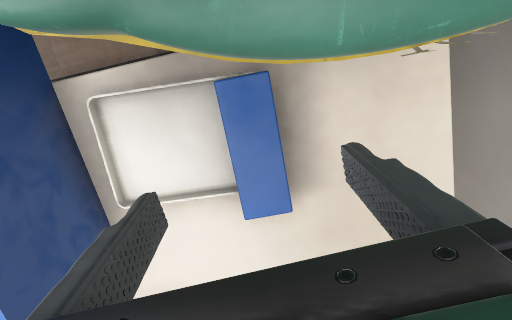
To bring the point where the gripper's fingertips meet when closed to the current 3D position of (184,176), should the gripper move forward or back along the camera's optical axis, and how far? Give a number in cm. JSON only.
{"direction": "forward", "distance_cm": 15.1}

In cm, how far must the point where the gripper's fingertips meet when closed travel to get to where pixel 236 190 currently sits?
14.3

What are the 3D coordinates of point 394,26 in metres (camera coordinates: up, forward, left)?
(0.063, 0.147, -0.066)

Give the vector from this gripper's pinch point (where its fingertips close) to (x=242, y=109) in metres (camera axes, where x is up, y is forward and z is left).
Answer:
(0.062, 0.095, 0.010)

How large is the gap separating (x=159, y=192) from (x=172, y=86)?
0.119 m

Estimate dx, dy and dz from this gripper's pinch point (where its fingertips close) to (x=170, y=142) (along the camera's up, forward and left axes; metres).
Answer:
(0.034, 0.140, 0.087)

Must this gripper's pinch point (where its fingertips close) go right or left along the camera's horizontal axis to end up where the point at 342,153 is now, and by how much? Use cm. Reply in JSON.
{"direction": "right", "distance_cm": 5.2}

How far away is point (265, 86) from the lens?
0.900ft

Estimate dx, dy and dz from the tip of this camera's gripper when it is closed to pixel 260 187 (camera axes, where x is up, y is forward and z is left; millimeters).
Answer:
(-11, 118, -7)

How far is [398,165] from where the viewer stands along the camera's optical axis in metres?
0.133

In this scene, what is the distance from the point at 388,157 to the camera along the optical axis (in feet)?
1.100

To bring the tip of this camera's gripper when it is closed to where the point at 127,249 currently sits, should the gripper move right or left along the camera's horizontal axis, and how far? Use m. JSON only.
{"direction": "left", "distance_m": 0.054}

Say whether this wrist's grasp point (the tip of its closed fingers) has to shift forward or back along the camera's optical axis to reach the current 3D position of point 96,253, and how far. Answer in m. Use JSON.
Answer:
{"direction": "back", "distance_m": 0.060}

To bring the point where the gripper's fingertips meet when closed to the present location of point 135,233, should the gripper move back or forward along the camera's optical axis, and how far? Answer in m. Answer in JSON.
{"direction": "back", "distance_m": 0.039}

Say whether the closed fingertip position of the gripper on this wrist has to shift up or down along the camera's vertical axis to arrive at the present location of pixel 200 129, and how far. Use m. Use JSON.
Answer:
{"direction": "up", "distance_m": 0.047}

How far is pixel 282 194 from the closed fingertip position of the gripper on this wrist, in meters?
0.125

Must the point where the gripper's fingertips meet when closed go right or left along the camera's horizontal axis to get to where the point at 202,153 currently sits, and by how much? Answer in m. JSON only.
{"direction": "left", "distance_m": 0.054}

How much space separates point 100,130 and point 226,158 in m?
0.129

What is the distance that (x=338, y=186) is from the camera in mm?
345

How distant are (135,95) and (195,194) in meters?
0.118
